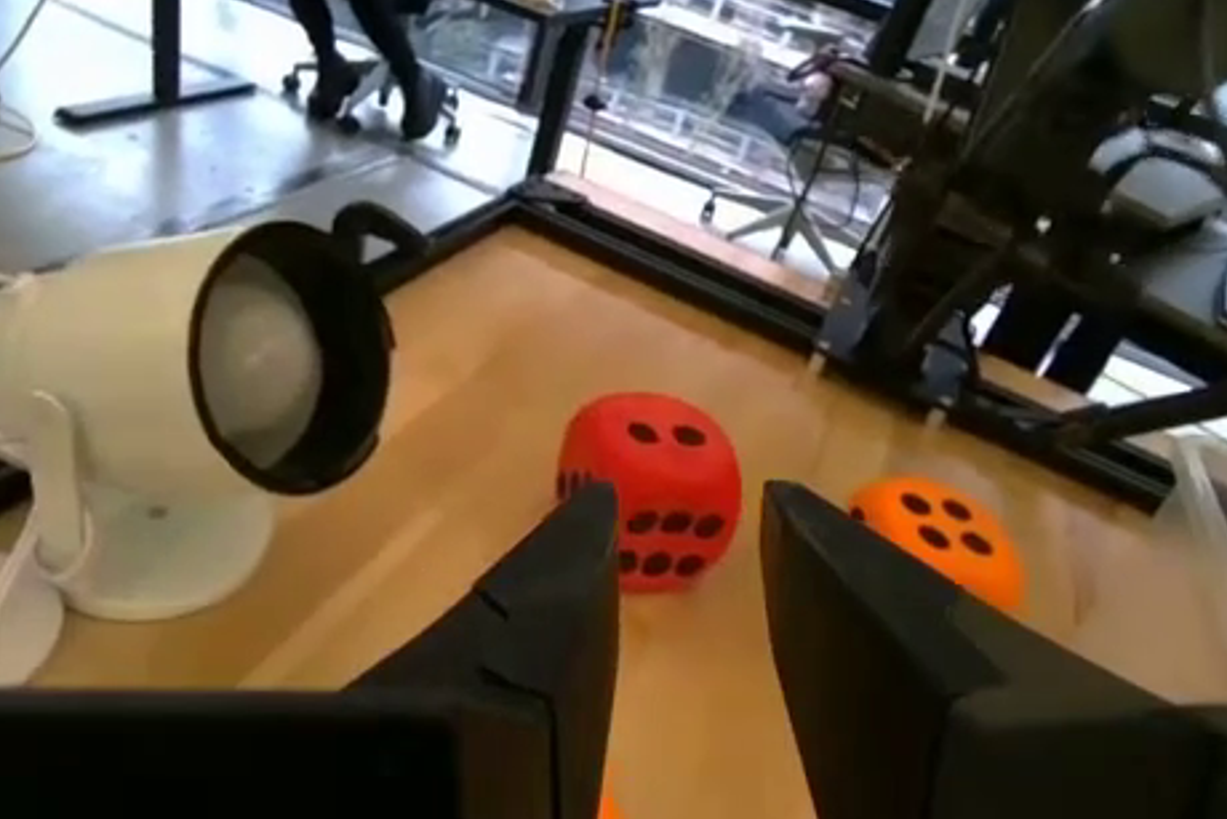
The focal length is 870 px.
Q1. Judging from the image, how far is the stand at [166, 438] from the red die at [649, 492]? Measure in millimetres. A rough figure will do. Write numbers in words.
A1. two hundred thirty-nine millimetres

